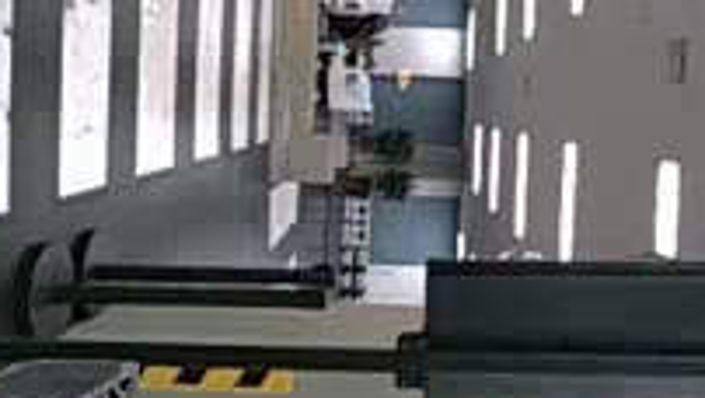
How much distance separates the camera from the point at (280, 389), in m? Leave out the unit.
2.32
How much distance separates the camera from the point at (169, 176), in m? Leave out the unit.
3.66
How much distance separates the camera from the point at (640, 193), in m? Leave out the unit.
4.69
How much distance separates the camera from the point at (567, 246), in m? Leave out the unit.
6.52
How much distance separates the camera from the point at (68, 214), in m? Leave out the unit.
2.58
